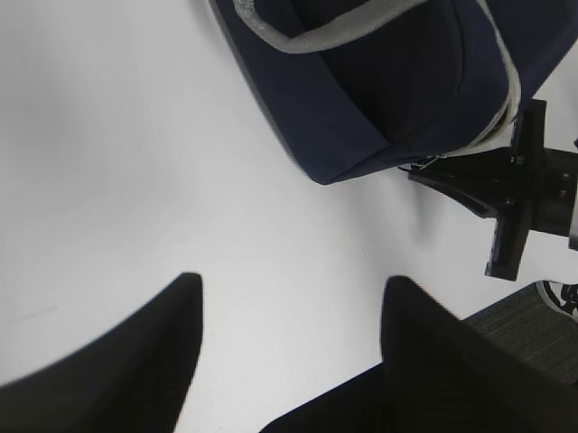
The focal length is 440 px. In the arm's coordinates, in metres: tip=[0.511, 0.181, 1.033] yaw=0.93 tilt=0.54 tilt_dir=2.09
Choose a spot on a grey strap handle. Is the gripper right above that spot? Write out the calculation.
Grey strap handle: at (374, 13)
Going straight down, the gripper lands at: (219, 275)
Error right in the picture ≈ 0.060 m
Error up in the picture ≈ 0.141 m
Picture right, in the arm's axes = (cos(yaw), sin(yaw)) = (cos(0.93), sin(0.93)) = (0.598, 0.802)
Picture up, in the arm's axes = (-sin(yaw), cos(yaw)) = (-0.802, 0.598)
Move = error right × picture right + error up × picture up = 0.060 × (0.598, 0.802) + 0.141 × (-0.802, 0.598) = (-0.077, 0.132) m
Target = tip + move = (0.511, 0.181) + (-0.077, 0.132) = (0.434, 0.313) m
Length of the move = √((-0.077)² + 0.132²) = 0.153 m
Lined up (within 0.02 m)? 0.153 ≥ 0.02, so no
